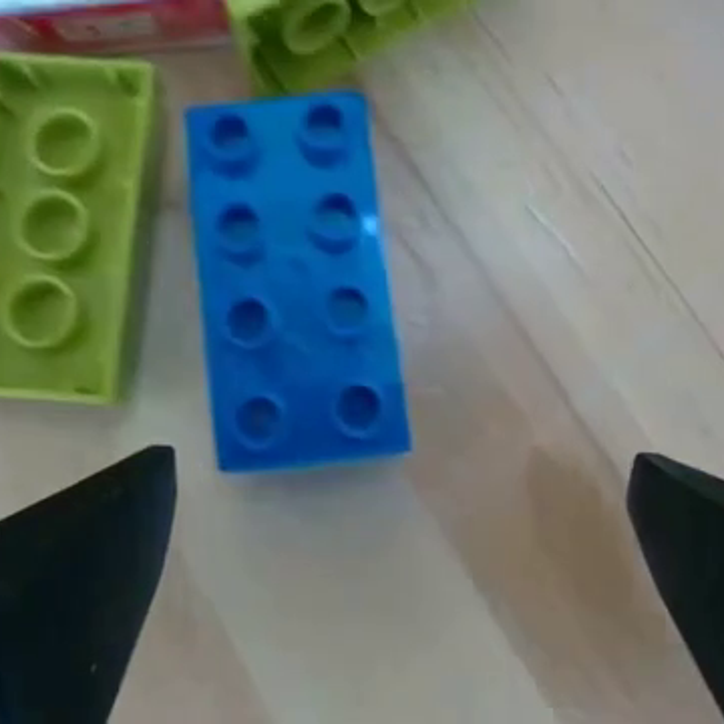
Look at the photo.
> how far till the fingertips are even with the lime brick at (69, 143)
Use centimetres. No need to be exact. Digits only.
3
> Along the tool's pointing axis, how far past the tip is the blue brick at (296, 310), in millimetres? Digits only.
8
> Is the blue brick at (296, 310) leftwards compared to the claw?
Yes.
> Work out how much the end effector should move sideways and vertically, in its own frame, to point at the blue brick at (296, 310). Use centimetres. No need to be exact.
left 2 / up 3
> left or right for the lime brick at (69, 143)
left
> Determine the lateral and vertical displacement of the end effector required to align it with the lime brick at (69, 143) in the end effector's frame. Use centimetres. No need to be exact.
left 6 / up 5
